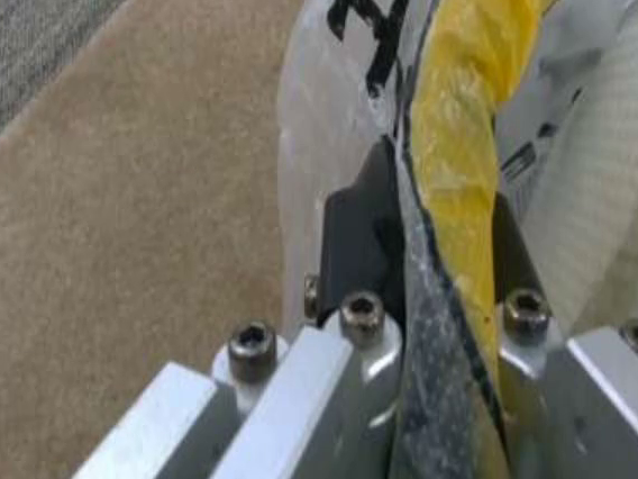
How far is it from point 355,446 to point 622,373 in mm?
43

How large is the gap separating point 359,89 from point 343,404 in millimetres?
73

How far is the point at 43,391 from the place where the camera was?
1.267 feet

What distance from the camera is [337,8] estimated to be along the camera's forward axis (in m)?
0.141

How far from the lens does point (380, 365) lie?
92mm

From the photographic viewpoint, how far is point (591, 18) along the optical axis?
0.440 feet

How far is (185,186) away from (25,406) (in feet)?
0.525

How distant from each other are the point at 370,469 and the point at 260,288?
1.079 ft

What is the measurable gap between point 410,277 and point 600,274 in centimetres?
8.0

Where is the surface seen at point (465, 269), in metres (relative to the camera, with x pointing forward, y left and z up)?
(0.094, -0.026, -0.004)

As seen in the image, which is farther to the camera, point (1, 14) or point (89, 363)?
point (1, 14)

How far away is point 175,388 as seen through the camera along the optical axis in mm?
86

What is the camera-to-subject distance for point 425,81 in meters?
0.094

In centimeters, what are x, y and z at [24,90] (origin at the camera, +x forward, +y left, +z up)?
(47.3, 25.1, 9.6)

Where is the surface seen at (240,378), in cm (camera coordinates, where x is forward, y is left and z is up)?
(9.5, 1.3, -1.7)

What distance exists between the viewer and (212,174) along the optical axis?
17.77 inches

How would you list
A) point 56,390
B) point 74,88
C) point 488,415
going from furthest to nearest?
point 74,88
point 56,390
point 488,415

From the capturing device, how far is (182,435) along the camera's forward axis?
79mm

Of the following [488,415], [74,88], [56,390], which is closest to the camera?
[488,415]

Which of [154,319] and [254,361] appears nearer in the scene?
[254,361]

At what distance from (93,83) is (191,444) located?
446 millimetres

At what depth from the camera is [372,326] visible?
0.095m

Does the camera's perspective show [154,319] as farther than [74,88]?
No
